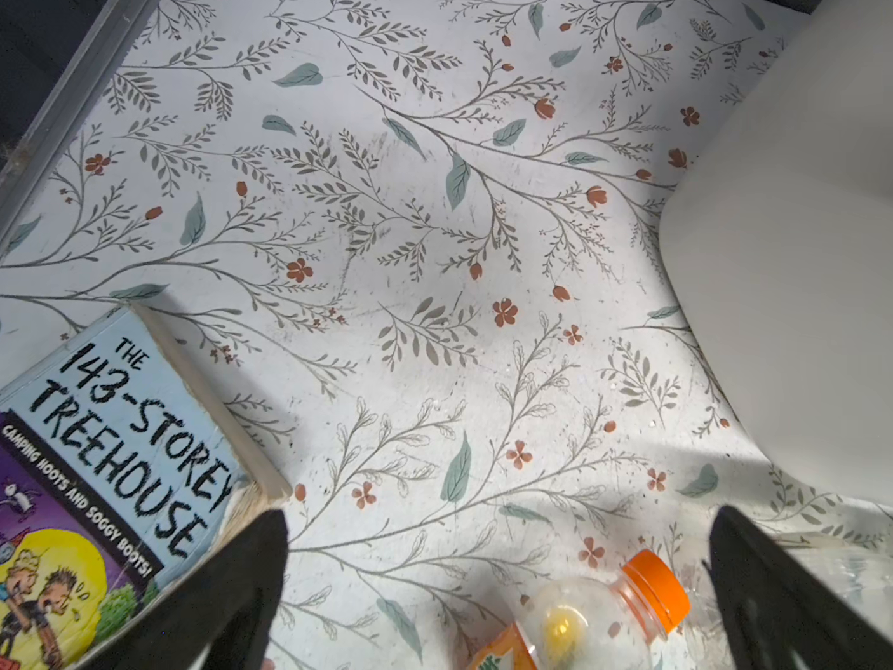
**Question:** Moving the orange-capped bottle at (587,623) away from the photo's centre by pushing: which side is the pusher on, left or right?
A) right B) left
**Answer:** B

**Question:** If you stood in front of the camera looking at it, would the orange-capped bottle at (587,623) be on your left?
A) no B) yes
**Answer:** B

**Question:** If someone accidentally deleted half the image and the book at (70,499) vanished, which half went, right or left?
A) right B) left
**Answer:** B

